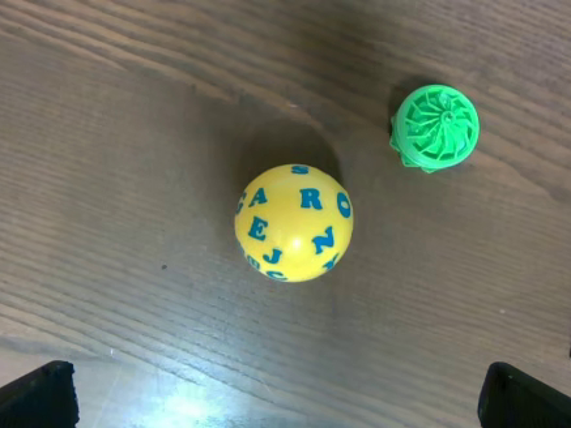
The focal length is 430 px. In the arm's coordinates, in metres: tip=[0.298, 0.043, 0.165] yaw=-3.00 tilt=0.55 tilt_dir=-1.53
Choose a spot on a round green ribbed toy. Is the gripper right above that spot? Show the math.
Round green ribbed toy: pixel (435, 125)
Where the gripper would land: (253, 312)
Error right in the picture: about 0.108 m
Error up in the picture: about 0.116 m
Picture right, in the arm's axes = (cos(yaw), sin(yaw)) = (cos(-3.00), sin(-3.00)) = (-0.990, -0.141)
Picture up, in the arm's axes = (-sin(yaw), cos(yaw)) = (0.141, -0.990)
Move = error right * picture right + error up * picture up = 0.108 * (-0.990, -0.141) + 0.116 * (0.141, -0.990) = (-0.091, -0.130) m
New position = tip + move = (0.298, 0.043) + (-0.091, -0.130) = (0.207, -0.087) m
Length of the move = sqrt((-0.091)^2 + (-0.130)^2) = 0.159 m
Lined up (within 0.02 m)? 0.159 >= 0.02, so no
